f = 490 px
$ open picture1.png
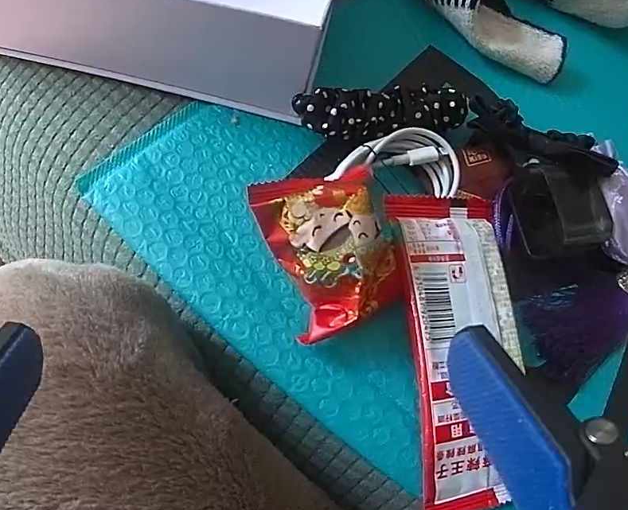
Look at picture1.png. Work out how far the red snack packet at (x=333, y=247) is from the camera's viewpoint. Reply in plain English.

From where the picture was taken, the red snack packet at (x=333, y=247) is about 180 mm away.

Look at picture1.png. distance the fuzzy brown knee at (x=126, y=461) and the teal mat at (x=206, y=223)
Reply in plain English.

The segment joining the fuzzy brown knee at (x=126, y=461) and the teal mat at (x=206, y=223) has a length of 111 mm.

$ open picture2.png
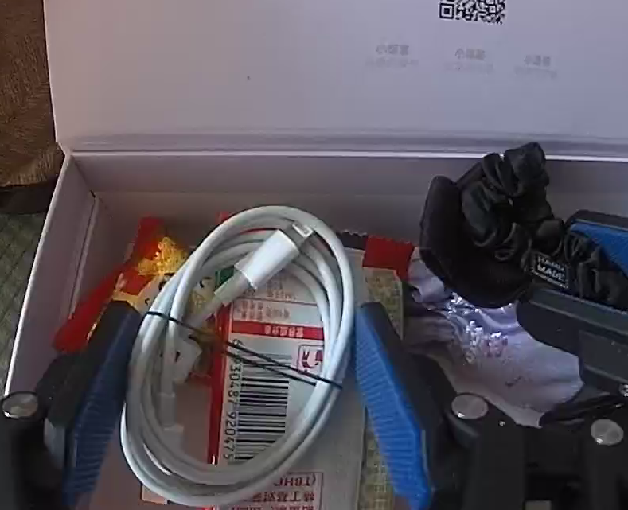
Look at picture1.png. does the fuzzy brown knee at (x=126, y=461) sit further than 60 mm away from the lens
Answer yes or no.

yes

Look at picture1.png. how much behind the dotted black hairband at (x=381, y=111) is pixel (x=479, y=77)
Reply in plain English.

From the camera, pixel (x=479, y=77) is more distant than the dotted black hairband at (x=381, y=111) by 68 mm.

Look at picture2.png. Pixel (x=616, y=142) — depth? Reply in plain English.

From where the picture was taken, pixel (x=616, y=142) is about 141 mm away.

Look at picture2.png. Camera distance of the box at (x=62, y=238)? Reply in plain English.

The camera sees the box at (x=62, y=238) at a depth of 133 mm.

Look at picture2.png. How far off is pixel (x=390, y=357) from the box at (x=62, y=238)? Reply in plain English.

From the box at (x=62, y=238) to pixel (x=390, y=357) it is 100 mm.

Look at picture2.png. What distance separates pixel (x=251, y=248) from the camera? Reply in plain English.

Measured from the camera, pixel (x=251, y=248) is 128 mm away.

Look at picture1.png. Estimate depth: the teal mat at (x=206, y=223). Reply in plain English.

The estimated depth of the teal mat at (x=206, y=223) from the camera is 209 mm.

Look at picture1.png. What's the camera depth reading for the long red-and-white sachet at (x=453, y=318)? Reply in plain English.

Judging by eye, the long red-and-white sachet at (x=453, y=318) is 200 mm from the camera.

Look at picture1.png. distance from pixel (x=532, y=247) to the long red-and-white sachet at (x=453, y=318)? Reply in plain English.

Taking depth into account, pixel (x=532, y=247) and the long red-and-white sachet at (x=453, y=318) are 68 mm apart.

